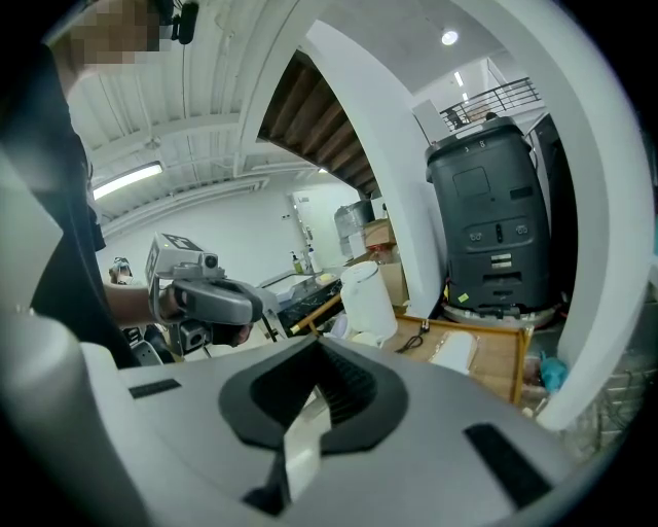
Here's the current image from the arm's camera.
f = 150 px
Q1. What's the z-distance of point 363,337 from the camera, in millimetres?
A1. Around 457 mm.

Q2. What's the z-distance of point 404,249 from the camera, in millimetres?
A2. Around 799 mm.

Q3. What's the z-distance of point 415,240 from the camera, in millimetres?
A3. Around 771 mm.

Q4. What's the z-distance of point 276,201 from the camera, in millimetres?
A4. Around 3285 mm.

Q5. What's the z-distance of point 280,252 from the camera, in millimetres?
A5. Around 3248 mm.

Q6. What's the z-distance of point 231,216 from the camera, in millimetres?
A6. Around 2820 mm.

